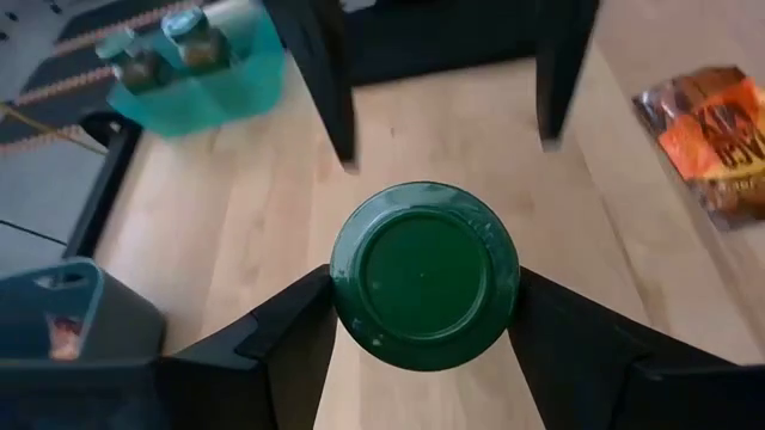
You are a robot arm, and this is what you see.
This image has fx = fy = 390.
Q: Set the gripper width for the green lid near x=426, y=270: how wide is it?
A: About 44 millimetres.
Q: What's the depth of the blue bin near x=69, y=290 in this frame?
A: About 320 millimetres.
